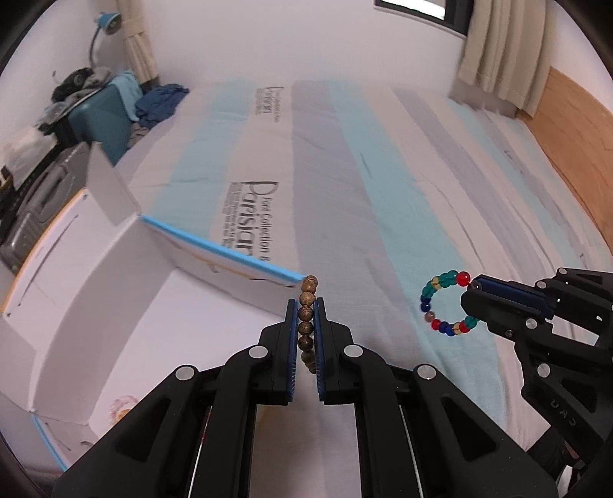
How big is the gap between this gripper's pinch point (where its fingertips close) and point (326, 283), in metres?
0.20

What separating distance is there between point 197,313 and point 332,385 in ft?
0.90

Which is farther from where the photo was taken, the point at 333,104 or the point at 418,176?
the point at 333,104

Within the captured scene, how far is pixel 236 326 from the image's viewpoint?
283mm

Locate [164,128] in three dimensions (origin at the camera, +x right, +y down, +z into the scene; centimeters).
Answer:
(-50.9, -44.6, 66.3)

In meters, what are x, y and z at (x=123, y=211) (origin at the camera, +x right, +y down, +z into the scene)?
(-0.259, -0.057, 0.261)

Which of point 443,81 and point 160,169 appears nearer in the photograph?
point 160,169

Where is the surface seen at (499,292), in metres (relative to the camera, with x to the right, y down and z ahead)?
(0.117, 0.024, 0.104)

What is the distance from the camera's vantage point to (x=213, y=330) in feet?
0.92

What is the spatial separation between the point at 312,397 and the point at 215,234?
294 millimetres

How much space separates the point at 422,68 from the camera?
30.35 inches

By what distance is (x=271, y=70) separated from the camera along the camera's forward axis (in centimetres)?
79.6

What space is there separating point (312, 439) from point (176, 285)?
0.28 meters

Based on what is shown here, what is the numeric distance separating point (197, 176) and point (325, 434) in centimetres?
54.7

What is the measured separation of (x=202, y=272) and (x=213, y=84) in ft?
3.08

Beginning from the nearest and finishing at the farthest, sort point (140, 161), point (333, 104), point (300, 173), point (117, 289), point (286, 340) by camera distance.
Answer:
point (286, 340), point (117, 289), point (300, 173), point (140, 161), point (333, 104)

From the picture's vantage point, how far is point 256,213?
41.6cm

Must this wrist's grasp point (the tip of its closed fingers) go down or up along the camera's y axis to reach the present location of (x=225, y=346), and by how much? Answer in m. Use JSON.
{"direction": "down", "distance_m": 0.084}

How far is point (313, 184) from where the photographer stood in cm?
46.7

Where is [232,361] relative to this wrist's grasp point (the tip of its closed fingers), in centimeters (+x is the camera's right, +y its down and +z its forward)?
(-2.5, 0.3, -5.7)

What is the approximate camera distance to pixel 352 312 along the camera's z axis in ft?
0.99

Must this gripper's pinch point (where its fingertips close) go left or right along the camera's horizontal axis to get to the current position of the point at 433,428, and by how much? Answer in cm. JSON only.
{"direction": "right", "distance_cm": 3.5}

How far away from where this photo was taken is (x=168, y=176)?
491 mm

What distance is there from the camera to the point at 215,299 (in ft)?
1.00

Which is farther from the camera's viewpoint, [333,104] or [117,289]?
[333,104]

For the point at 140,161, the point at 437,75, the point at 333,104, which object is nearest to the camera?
the point at 140,161

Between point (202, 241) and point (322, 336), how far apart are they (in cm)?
17.3
